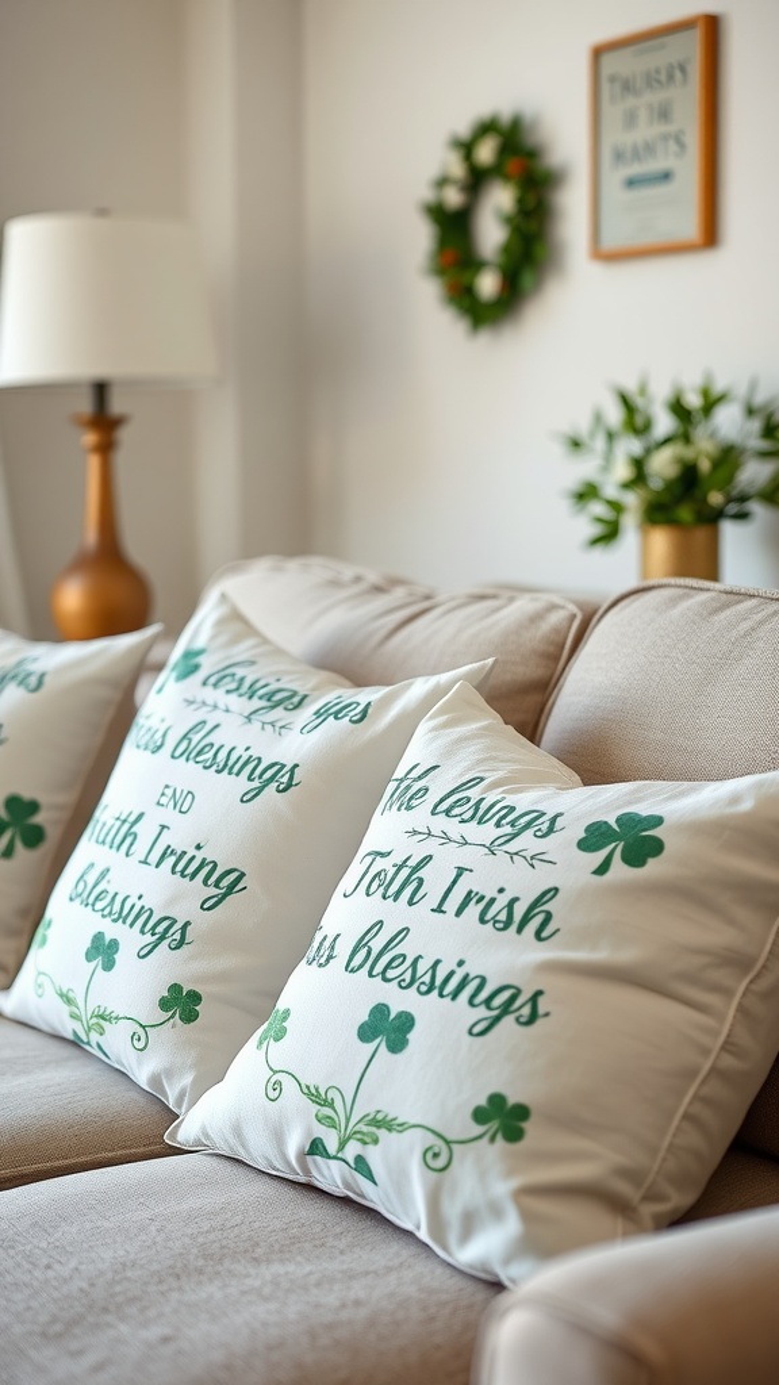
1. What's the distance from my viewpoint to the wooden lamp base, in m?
4.17 m
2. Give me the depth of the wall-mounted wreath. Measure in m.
4.01 m
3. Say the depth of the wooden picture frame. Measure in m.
3.77 m
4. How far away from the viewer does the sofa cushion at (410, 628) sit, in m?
2.83 m
